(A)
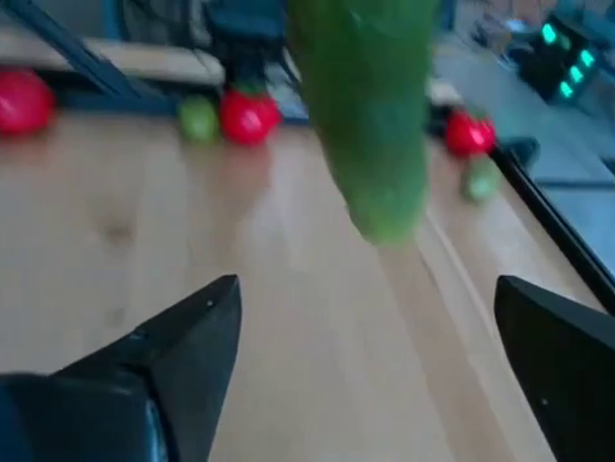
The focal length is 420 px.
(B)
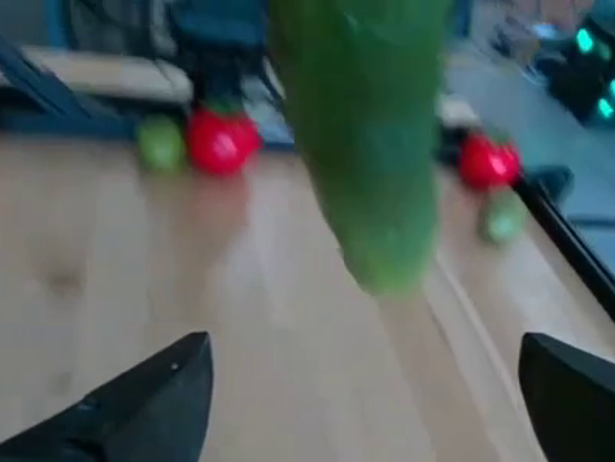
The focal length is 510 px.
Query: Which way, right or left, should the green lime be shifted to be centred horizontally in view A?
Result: Right.
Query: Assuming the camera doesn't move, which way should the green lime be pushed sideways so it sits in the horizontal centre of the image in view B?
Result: Right.
